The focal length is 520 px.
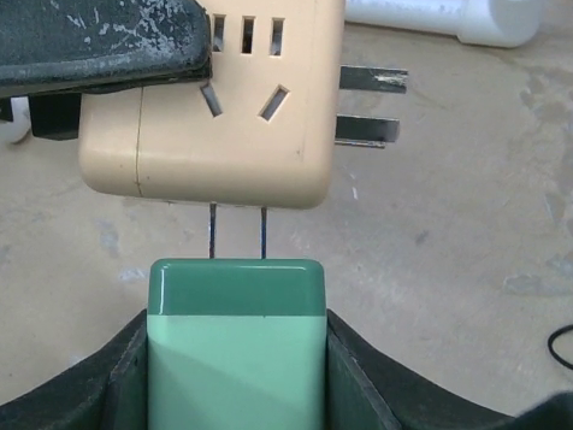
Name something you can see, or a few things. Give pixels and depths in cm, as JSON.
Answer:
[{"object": "white pipe", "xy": [448, 11], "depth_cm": 38.0}, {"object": "green plug", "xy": [237, 348], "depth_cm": 11.3}]

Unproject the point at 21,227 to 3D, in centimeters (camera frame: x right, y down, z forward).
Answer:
(-21.0, 0.9, 39.7)

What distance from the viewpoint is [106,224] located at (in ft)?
1.25

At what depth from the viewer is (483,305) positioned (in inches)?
11.68

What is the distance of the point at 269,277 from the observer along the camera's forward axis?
11.5 cm

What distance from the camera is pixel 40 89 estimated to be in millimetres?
110

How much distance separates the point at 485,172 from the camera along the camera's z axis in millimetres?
339

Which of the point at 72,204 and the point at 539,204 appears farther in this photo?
the point at 72,204

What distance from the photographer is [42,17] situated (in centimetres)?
10.9

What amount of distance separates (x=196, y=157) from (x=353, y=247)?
0.22 meters

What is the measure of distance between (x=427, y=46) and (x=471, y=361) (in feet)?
0.77

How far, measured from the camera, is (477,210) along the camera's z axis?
327mm

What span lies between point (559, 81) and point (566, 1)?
3.03 inches

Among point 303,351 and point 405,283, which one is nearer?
point 303,351

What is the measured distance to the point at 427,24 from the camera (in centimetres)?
39.2

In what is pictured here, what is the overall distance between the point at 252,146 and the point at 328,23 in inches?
1.30

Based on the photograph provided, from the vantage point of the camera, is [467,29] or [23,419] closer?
[23,419]

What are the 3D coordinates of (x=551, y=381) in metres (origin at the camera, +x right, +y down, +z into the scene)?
(0.134, 0.084, 0.270)
